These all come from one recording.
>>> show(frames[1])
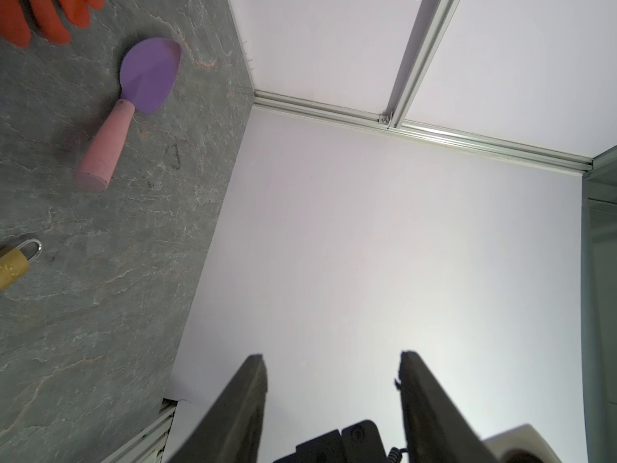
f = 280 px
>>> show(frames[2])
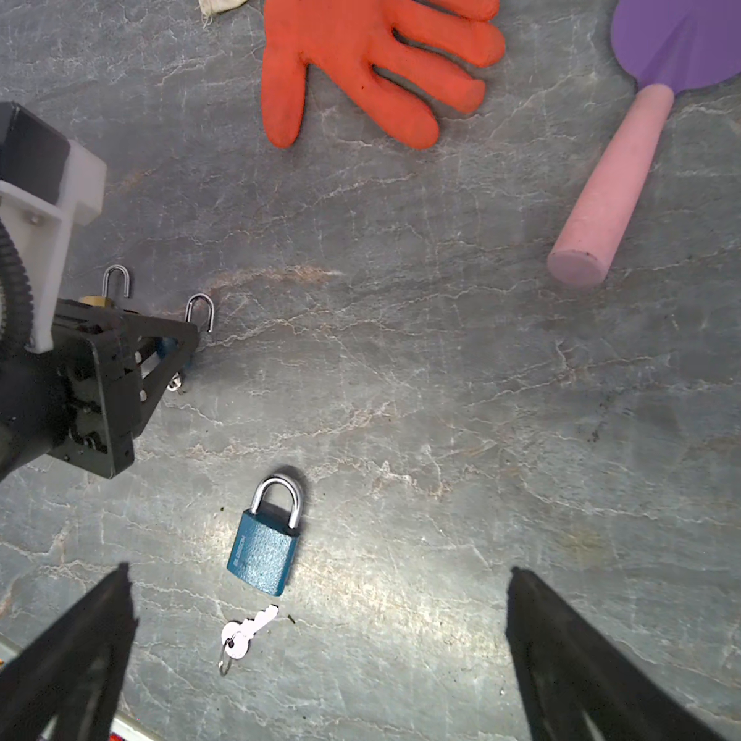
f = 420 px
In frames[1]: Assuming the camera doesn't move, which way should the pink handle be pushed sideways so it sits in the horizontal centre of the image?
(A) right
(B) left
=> A
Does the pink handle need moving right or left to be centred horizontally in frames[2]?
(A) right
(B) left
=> B
